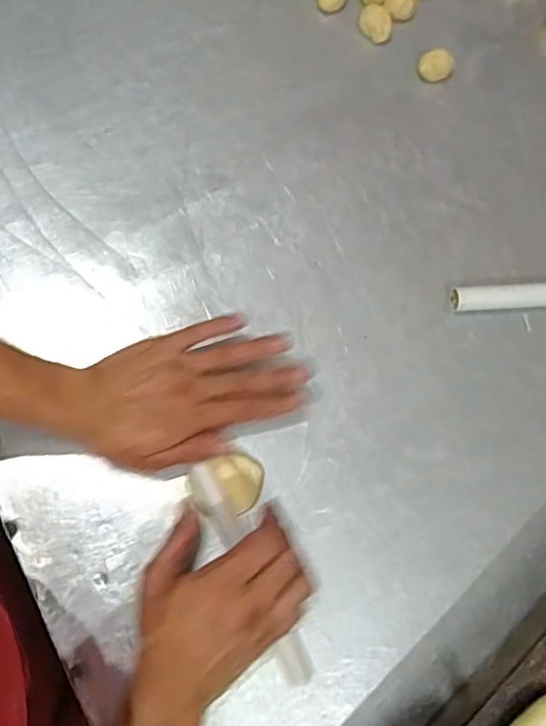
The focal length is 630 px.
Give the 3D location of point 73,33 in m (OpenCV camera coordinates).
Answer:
(-0.203, -0.335, 0.625)

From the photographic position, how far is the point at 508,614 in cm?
53.8

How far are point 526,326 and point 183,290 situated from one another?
1.044 feet

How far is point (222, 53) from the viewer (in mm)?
647

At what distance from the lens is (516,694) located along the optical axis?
528mm

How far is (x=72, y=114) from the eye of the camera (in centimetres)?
59.7

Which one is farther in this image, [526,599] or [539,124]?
[539,124]

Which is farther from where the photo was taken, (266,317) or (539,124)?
(539,124)

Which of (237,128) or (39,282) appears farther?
(237,128)

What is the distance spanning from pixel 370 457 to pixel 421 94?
371mm

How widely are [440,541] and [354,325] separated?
201mm

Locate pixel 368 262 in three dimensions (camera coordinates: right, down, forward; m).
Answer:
(0.090, -0.095, 0.603)

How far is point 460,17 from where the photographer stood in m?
0.676

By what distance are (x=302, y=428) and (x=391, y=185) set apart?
0.254 m

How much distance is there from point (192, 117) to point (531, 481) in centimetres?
46.5

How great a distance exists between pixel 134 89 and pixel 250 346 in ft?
0.991

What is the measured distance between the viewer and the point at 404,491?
55.7cm

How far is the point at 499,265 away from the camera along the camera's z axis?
0.607 metres

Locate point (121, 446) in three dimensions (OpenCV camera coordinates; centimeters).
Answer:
(-12.0, 6.6, 49.5)

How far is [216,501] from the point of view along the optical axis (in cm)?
51.8

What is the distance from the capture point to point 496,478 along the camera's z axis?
564 mm
